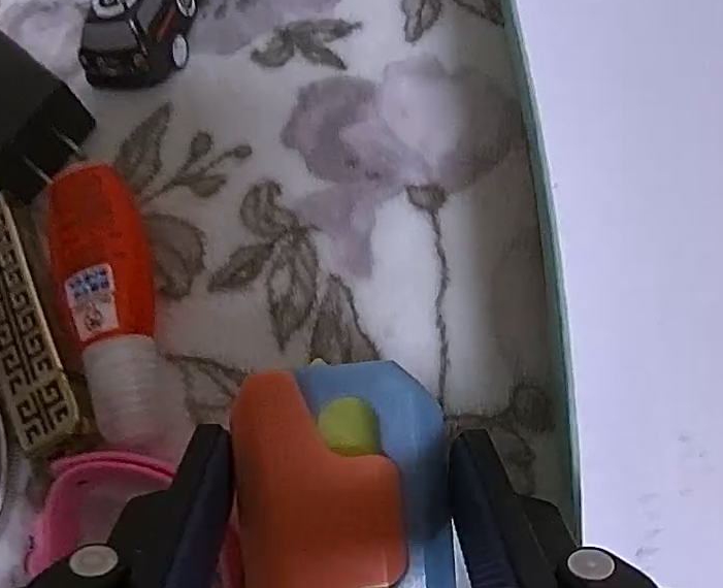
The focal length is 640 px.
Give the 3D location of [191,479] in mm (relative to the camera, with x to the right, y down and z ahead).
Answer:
(-27, 30, 98)

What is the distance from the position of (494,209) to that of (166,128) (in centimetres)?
9.9

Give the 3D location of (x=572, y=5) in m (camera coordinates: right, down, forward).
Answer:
(0.066, -0.088, 0.174)

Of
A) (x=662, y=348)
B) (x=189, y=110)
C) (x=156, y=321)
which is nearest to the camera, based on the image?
(x=662, y=348)

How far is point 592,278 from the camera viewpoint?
0.480 ft

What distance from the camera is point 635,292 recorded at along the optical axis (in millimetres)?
144

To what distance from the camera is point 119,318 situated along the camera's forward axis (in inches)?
5.66

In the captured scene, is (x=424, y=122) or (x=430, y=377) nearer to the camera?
(x=430, y=377)

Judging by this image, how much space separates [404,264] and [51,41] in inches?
6.28

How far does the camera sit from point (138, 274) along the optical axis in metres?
0.15

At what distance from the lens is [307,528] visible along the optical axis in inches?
4.15

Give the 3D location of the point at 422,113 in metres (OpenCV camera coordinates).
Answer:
(0.017, -0.050, 0.170)

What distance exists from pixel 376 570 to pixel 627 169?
116mm

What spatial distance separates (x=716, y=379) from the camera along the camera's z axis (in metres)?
0.13

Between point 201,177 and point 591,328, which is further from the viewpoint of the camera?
point 201,177

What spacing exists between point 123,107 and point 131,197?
0.04 meters

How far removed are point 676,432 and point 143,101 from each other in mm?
177

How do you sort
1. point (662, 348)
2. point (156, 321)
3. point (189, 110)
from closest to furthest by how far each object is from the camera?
point (662, 348) < point (156, 321) < point (189, 110)

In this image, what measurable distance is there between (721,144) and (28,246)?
0.643ft

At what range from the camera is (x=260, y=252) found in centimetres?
16.2

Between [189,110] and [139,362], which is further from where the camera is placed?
[189,110]

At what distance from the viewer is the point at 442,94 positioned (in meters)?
0.17

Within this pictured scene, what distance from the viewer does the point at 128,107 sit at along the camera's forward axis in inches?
7.31
